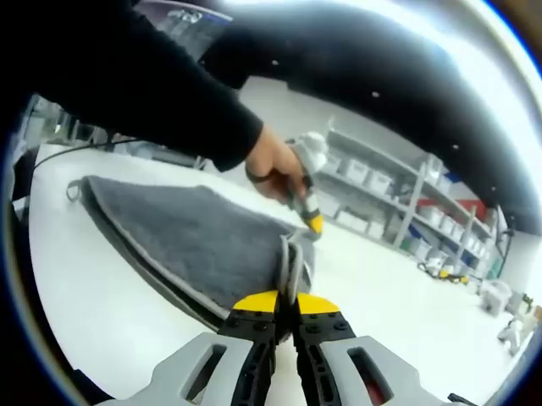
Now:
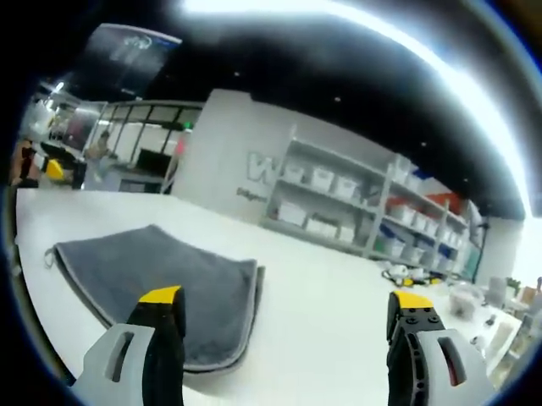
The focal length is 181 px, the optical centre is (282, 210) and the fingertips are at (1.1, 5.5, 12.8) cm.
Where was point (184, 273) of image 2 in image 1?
[238, 229]
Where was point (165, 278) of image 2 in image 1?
[220, 232]
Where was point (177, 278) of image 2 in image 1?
[232, 233]
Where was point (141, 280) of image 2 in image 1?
[193, 230]
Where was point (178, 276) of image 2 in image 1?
[232, 231]
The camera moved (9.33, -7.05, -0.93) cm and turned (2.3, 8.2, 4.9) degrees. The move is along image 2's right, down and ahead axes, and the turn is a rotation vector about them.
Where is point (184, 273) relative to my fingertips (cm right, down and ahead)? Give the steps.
Same point in image 1: (238, 229)
Lens distortion: too large to triangulate
Depth ≈ 29.3 cm
Right of the camera ≈ -18.9 cm
Down from the camera ≈ 12.1 cm
Offset = (right, down, depth) − fingertips = (-18.9, 12.1, 29.3) − (1.1, 5.5, 12.8) = (-20.0, 6.6, 16.5) cm
Between the fingers? no
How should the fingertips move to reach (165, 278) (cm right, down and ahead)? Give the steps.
Same point in image 1: (220, 232)
Lens distortion: too large to triangulate
Depth ≈ 24.7 cm
Right of the camera ≈ -20.3 cm
Down from the camera ≈ 11.8 cm
Offset = (right, down, depth) − fingertips = (-20.3, 11.8, 24.7) − (1.1, 5.5, 12.8) = (-21.4, 6.3, 11.9) cm
Between the fingers? no
